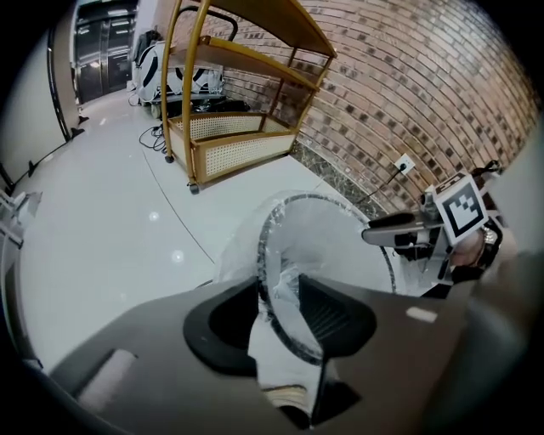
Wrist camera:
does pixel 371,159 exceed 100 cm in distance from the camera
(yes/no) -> no
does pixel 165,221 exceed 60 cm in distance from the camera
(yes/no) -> no
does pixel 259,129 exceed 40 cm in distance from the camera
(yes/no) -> yes
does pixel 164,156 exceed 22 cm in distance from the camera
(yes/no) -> yes
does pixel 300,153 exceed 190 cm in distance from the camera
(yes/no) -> no
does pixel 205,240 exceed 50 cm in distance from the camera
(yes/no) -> no
